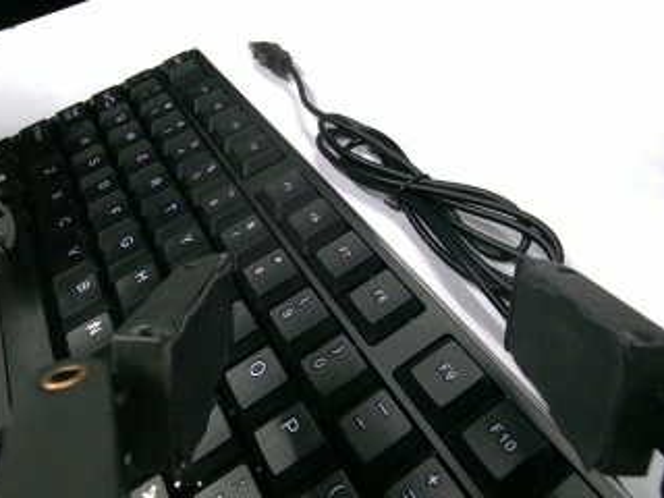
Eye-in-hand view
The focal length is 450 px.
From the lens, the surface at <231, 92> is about 21.3cm away.
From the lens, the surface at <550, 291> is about 8.0cm away.
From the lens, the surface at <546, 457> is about 9.9cm away.
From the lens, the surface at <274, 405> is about 11.7cm away.
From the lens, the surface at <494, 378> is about 11.1cm away.
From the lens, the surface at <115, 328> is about 14.0cm away.
